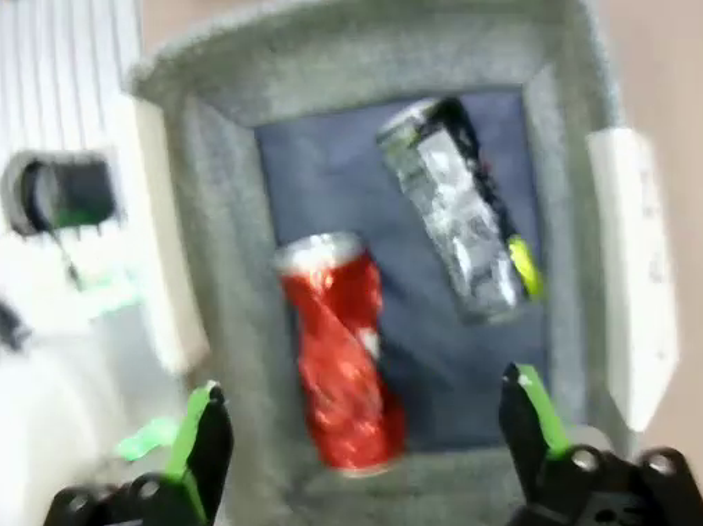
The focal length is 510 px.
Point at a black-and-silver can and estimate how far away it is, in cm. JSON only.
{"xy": [455, 206], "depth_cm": 25.0}
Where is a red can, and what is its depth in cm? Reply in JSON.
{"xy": [341, 360], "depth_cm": 27.2}
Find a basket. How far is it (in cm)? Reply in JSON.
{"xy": [385, 11], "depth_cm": 22.1}
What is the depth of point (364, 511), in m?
0.298
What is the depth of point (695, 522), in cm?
7.0
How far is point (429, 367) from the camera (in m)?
0.306
